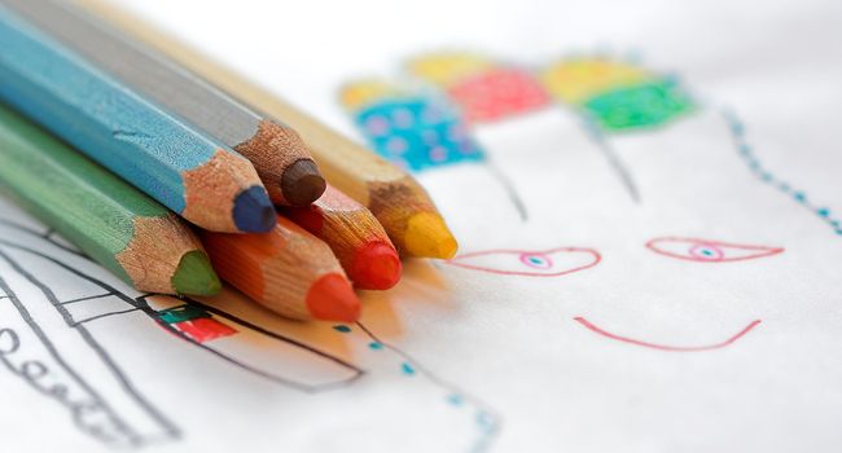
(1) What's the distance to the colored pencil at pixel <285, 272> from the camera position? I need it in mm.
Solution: 204
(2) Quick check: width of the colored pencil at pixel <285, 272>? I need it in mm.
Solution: 10
